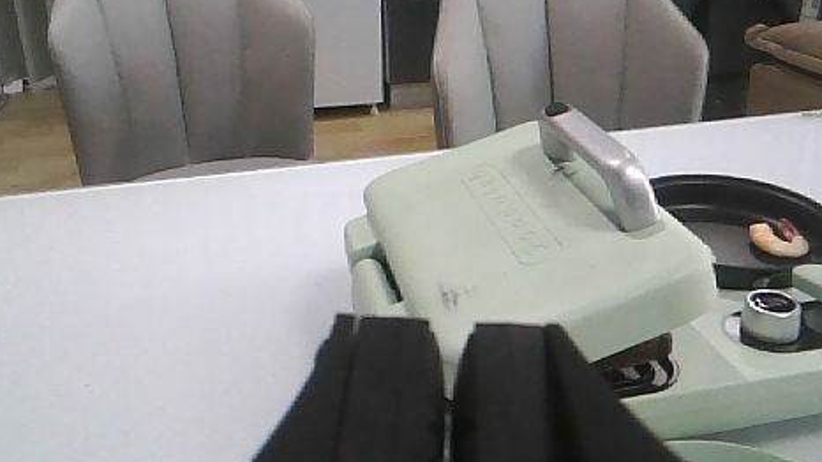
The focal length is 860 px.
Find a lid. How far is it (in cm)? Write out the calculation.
Location: (496, 228)
Endpoints: (392, 308), (653, 200)
Apparent size = √((653 − 392)² + (308 − 200)²) = 282 px
Actual size ≈ 16.8 cm
Distance from the camera = focal length × actual size ÷ apparent size = 860 × 16.8 ÷ 282 = 51.2 cm
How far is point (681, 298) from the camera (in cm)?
46.3
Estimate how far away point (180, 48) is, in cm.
173.0
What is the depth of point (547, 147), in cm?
60.1
